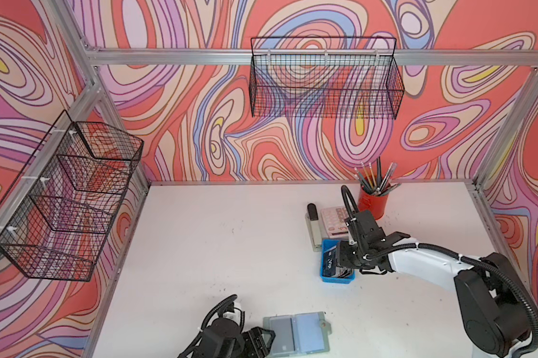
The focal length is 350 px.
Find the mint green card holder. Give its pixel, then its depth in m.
(299, 333), 0.885 m
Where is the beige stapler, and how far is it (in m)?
(312, 210), 1.093 m
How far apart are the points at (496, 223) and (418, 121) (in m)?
0.448
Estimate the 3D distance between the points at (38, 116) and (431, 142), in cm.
108.6
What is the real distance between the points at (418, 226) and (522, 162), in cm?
35.9
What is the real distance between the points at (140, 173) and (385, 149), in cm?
84.3
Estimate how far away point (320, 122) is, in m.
1.116
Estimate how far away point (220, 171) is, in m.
1.251
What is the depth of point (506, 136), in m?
1.129
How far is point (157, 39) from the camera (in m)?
0.910
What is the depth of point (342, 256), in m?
0.879
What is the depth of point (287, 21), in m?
0.890
